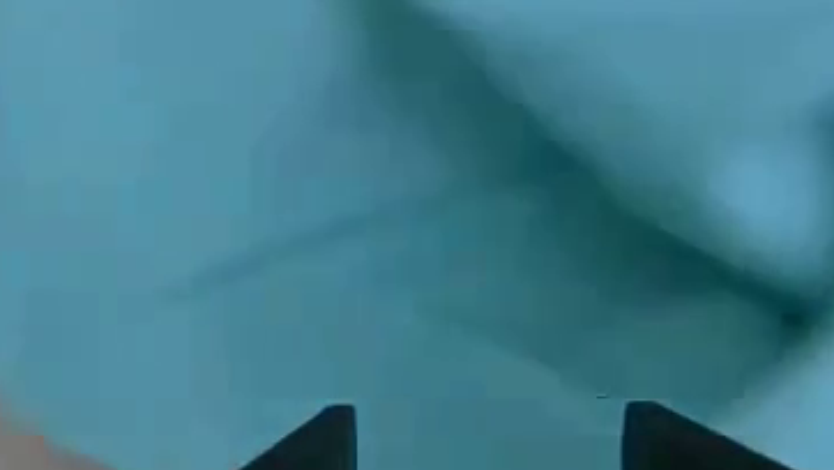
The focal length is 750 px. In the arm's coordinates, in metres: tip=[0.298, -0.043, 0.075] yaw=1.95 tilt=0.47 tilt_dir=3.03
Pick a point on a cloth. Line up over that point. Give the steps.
Cloth: pixel (491, 157)
Spot straight below the gripper: (382, 391)
Offset right in the picture ≈ 0.029 m
Offset up in the picture ≈ 0.061 m
Picture right, in the arm's axes = (cos(yaw), sin(yaw)) = (cos(1.95), sin(1.95)) = (-0.370, 0.929)
Picture up, in the arm's axes = (-sin(yaw), cos(yaw)) = (-0.929, -0.370)
Move = offset right × picture right + offset up × picture up = 0.029 × (-0.370, 0.929) + 0.061 × (-0.929, -0.370) = (-0.067, 0.004) m
Target = tip + move = (0.298, -0.043) + (-0.067, 0.004) = (0.231, -0.039) m
Length of the move = √((-0.067)² + 0.004²) = 0.067 m
Already lined up (within 0.02 m)? 0.067 ≥ 0.02, so no
